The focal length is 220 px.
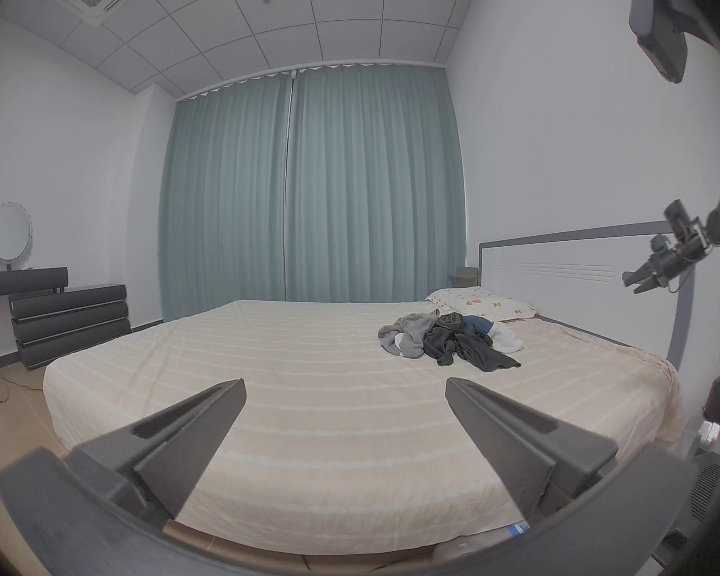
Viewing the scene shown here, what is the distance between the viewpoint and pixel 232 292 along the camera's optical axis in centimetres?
197.1

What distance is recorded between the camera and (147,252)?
175.6 centimetres

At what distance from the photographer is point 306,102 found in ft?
5.689

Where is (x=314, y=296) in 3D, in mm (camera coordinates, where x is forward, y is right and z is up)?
(1979, -419, -77)

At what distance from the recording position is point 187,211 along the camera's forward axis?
73.46 inches

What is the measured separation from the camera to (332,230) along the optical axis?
190.8 centimetres

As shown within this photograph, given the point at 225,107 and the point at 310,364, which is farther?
the point at 225,107

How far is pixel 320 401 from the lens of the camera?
46.4cm

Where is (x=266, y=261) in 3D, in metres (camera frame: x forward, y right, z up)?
(1.930, -0.880, 0.248)

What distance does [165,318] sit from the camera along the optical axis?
2.003 m

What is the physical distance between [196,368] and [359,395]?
481mm

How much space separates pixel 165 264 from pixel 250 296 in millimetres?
1210

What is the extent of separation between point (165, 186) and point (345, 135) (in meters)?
2.155

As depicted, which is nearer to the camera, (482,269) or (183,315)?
(482,269)

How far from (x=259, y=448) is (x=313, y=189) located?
1.969 meters

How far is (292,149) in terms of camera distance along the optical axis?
70.88 inches

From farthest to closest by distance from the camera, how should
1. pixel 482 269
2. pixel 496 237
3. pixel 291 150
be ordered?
pixel 291 150 → pixel 482 269 → pixel 496 237

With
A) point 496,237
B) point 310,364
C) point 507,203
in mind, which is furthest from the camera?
point 496,237

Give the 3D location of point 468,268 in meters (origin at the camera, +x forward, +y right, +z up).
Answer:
(1.845, 0.969, 0.166)

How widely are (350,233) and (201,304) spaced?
174.0cm

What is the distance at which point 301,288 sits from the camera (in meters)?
1.969

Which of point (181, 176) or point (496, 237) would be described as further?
point (181, 176)

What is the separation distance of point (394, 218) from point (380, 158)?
1.910 ft
